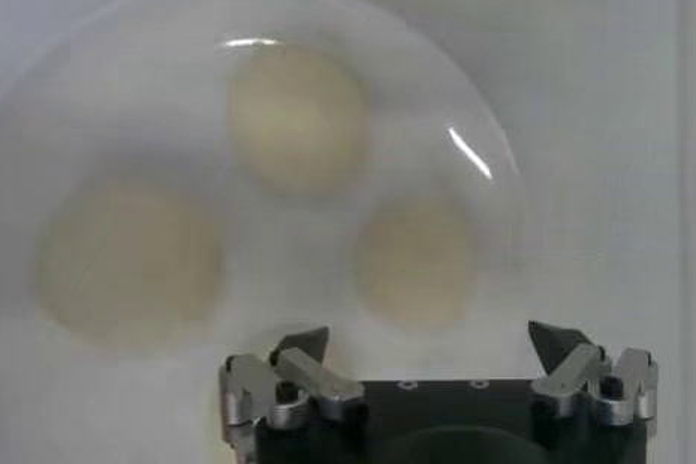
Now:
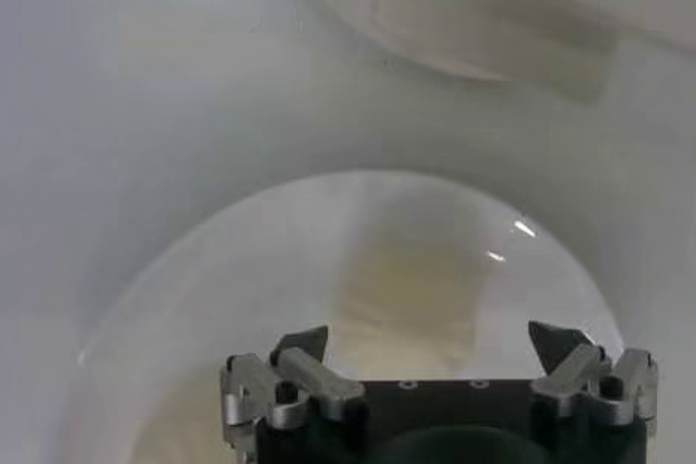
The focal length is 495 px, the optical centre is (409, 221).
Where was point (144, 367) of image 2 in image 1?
[31, 183]
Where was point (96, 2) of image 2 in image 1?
out of view
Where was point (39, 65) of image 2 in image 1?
out of view
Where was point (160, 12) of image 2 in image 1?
out of view
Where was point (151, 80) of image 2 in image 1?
out of view
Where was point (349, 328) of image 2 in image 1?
[244, 139]
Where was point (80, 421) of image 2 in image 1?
out of view
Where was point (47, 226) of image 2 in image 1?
out of view
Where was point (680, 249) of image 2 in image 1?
[535, 58]
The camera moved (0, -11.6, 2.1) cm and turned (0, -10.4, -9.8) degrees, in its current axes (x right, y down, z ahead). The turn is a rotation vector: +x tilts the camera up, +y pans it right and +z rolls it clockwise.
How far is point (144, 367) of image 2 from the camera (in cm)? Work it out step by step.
Same point in image 1: (31, 183)
Lens distortion: small
With the camera's turn undone = (31, 183) rotated by (0, 10.4, 9.8) degrees = (167, 137)
Parallax in y = 137 - 367 = -230 px
Pixels from centre = 137 - 221 = -84 px
Depth = (focal length * move down - pixels from centre * move ahead) / parallax = (495 * (-11.6) - (-84) * 2.1) / (-230) = (-5742 - (-176.4)) / (-230) = -5565.6 / (-230) = 24.2 cm
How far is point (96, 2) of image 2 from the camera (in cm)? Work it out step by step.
Same point in image 1: out of view, so can't triangulate
Estimated depth ≈ 24.6 cm
